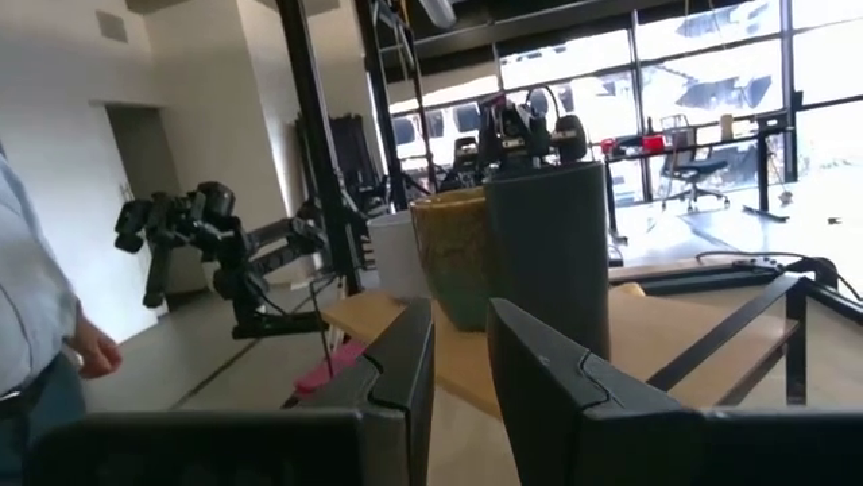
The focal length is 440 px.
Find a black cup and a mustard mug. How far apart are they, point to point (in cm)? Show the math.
Black cup: pixel (548, 257), depth ≈ 26.0 cm
Mustard mug: pixel (452, 257), depth ≈ 34.3 cm
Difference in the image plane ≈ 5.3 cm
Depth difference = 34.3 - 26.0 = 8.3 cm
Total distance = √(difference in the image plane² + depth difference²) = √(5.3² + 8.3²) = 9.8 cm
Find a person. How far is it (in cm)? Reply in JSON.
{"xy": [33, 324], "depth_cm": 61.5}
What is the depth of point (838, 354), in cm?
48.6
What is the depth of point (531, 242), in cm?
26.1
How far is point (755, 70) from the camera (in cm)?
451.8
